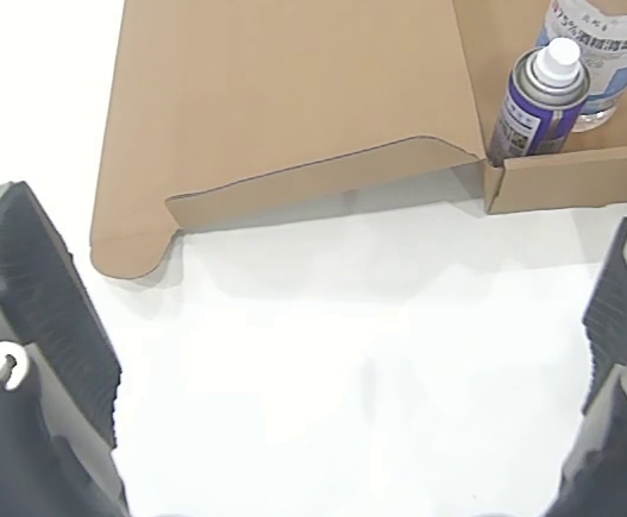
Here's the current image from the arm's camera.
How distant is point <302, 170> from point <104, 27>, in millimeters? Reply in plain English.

They're about 284 millimeters apart.

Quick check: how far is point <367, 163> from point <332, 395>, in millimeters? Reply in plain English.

141 millimeters

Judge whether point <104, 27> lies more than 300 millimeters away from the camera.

yes

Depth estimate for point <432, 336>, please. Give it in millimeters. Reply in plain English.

The camera is 357 millimeters from point <432, 336>.

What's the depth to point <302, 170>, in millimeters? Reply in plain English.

Its depth is about 315 millimeters.

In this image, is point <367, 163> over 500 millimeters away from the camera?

no

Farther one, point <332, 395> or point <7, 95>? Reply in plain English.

Point <7, 95>, I'd say.

